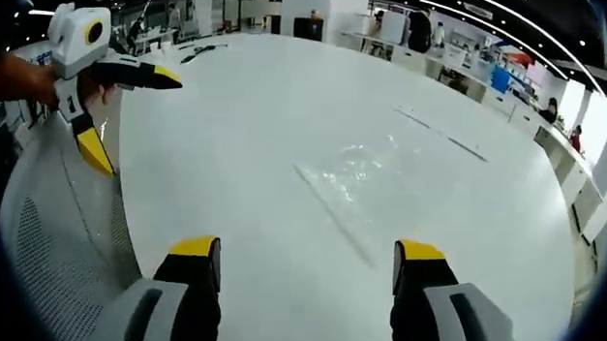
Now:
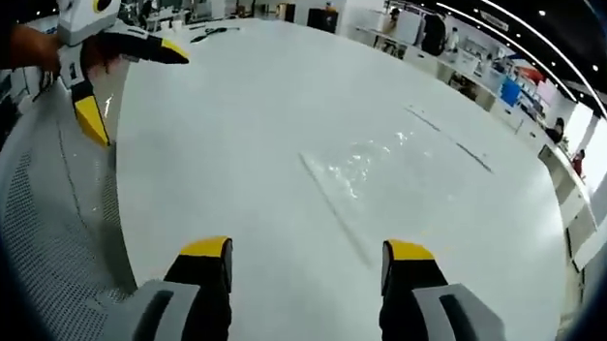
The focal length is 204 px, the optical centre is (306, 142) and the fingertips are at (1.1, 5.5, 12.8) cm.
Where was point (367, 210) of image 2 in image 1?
[364, 212]
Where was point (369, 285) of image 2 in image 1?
[372, 283]
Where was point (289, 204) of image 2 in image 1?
[288, 213]
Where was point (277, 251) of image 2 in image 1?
[276, 257]
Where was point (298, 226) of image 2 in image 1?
[297, 232]
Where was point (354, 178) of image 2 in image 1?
[349, 183]
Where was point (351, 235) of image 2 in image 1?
[351, 237]
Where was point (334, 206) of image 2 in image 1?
[331, 211]
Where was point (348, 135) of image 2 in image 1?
[338, 141]
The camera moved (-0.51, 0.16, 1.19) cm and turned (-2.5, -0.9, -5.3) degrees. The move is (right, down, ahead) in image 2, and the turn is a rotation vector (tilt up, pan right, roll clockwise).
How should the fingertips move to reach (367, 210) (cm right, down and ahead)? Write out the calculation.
In image 1: (364, 212)
Lens distortion: small
With the camera's turn undone = (364, 212) rotated by (2.5, 0.9, 5.3) degrees = (360, 208)
Shift in x = 360 - 367 = -7 px, too small to triangulate
Depth ≈ 21.8 cm
Right of the camera ≈ 7.0 cm
Down from the camera ≈ 7.8 cm
From the fingertips = (right, down, depth) - fingertips = (7.0, 7.8, 21.8) - (1.1, 5.5, 12.8) = (5.9, 2.3, 9.0) cm
Between the fingers? no
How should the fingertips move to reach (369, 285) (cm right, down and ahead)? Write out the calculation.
In image 1: (372, 283)
Lens distortion: too large to triangulate
Depth ≈ 14.9 cm
Right of the camera ≈ 5.8 cm
Down from the camera ≈ 13.3 cm
From the fingertips = (right, down, depth) - fingertips = (5.8, 13.3, 14.9) - (1.1, 5.5, 12.8) = (4.7, 7.8, 2.1) cm
Between the fingers? no
